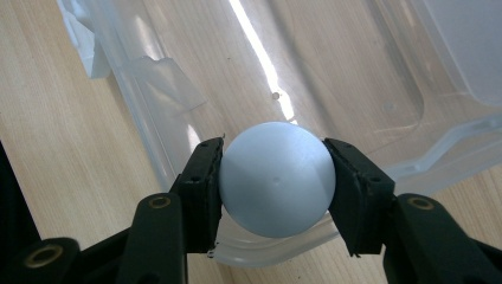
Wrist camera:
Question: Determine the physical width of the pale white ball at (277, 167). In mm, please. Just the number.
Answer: 39

